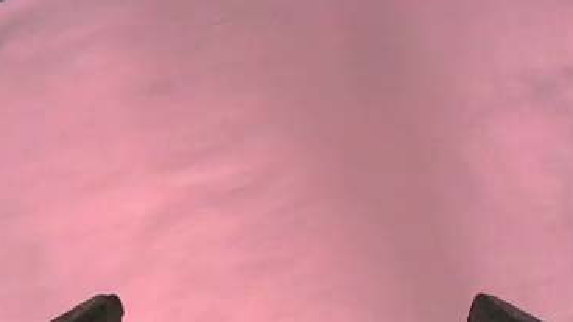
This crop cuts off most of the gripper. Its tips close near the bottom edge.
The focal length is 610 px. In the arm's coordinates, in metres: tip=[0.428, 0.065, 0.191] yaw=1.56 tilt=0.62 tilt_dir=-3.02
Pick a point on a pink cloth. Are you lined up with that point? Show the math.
Pink cloth: at (313, 119)
Where the gripper would land if lowered vertically: (329, 180)
Offset right in the image ≈ -0.008 m
Offset up in the image ≈ 0.032 m
Image right, in the arm's axes = (cos(yaw), sin(yaw)) = (cos(1.56), sin(1.56)) = (0.011, 1.000)
Image up, in the arm's axes = (-sin(yaw), cos(yaw)) = (-1.000, 0.011)
Move = offset right × image right + offset up × image up = -0.008 × (0.011, 1.000) + 0.032 × (-1.000, 0.011) = (-0.032, -0.008) m
Goal = tip + move = (0.428, 0.065) + (-0.032, -0.008) = (0.396, 0.057) m
Length of the move = √((-0.032)² + (-0.008)²) = 0.033 m
Lined up (within 0.02 m)? 0.033 ≥ 0.02, so no
